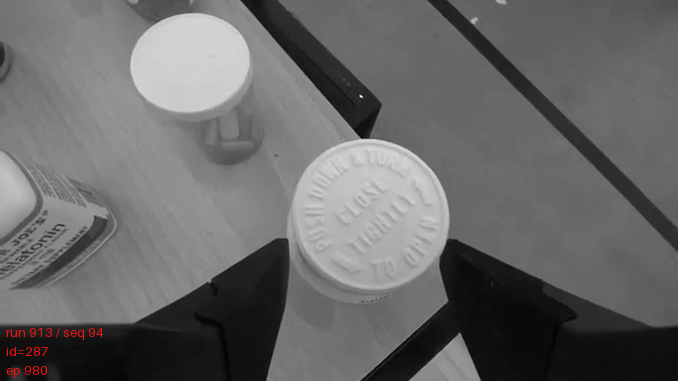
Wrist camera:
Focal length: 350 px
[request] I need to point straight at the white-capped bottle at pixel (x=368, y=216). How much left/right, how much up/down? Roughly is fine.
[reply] Left by 0 centimetres and up by 2 centimetres
